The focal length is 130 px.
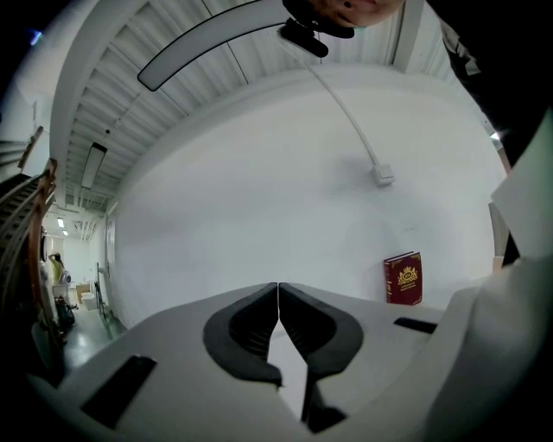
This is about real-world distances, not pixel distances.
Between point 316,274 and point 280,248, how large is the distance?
18.6cm

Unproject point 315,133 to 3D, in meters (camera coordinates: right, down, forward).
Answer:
(0.201, -0.445, 0.585)

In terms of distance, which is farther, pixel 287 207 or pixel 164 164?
pixel 164 164

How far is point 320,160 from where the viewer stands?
0.557 metres

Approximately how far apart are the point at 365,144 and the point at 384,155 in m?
0.107

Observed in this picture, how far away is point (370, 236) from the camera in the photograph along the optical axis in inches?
18.07

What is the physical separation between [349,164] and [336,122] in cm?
27.6

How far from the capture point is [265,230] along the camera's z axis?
1.879 feet

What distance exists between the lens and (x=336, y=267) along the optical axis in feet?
1.562

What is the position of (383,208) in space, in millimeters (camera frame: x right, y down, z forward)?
(448, -47, 459)

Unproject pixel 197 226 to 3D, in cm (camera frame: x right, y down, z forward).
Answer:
(-45.1, 4.0, 67.7)

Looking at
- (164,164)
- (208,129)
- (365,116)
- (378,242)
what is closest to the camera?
(378,242)

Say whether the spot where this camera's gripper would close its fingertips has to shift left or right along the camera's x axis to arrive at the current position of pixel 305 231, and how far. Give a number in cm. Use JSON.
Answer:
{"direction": "right", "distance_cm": 11.1}

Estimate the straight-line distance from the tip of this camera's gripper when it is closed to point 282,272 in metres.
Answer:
0.450

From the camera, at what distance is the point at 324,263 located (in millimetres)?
490

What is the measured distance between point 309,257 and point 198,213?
64.3 cm

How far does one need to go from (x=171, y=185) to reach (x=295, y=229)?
959mm

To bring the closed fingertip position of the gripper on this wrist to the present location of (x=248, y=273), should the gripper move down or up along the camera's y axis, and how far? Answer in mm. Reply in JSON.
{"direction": "down", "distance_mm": 191}

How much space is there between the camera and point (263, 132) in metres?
0.666

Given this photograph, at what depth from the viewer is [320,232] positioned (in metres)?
0.513

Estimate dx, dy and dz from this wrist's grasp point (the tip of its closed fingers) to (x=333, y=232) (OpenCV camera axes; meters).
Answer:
(0.223, -0.001, 0.390)

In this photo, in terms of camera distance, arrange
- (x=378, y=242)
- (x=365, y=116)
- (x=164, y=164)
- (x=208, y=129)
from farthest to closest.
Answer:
(x=164, y=164), (x=208, y=129), (x=365, y=116), (x=378, y=242)

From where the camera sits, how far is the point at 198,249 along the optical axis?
653 millimetres

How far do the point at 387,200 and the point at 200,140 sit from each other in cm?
122.2

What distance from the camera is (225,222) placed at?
631mm

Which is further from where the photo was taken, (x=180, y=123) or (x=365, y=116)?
(x=180, y=123)

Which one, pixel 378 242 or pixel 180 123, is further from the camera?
pixel 180 123
